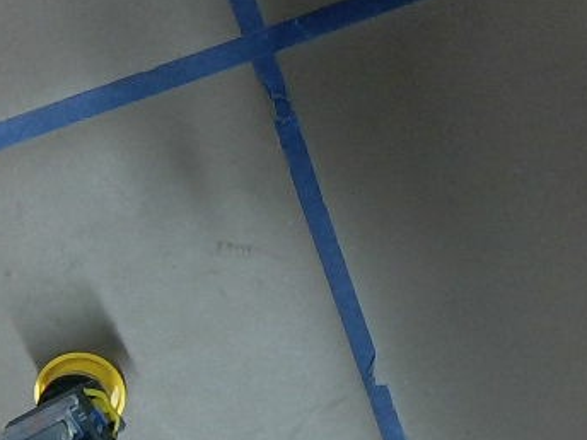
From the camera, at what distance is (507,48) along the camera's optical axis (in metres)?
0.309

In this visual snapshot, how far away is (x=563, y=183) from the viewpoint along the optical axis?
0.319 metres

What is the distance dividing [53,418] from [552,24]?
9.40 inches

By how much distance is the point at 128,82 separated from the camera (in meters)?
0.300

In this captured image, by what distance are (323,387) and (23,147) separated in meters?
0.152

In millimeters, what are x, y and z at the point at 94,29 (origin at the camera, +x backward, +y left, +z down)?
(-296, 73, -69)

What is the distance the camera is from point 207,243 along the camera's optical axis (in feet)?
1.019

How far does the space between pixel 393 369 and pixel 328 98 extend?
0.114 m

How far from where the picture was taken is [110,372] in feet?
1.035

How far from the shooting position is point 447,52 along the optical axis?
0.308 metres

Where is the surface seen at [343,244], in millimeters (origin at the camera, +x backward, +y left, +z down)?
(-318, -20, 10)

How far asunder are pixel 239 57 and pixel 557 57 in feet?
0.400

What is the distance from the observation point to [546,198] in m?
0.319

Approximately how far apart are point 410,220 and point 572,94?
3.12 inches

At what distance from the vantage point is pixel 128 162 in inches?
11.98

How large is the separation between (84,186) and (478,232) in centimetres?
15.6

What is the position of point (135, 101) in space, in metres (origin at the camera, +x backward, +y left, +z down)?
(-0.302, 0.059, -0.044)

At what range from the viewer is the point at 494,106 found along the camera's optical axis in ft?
1.023
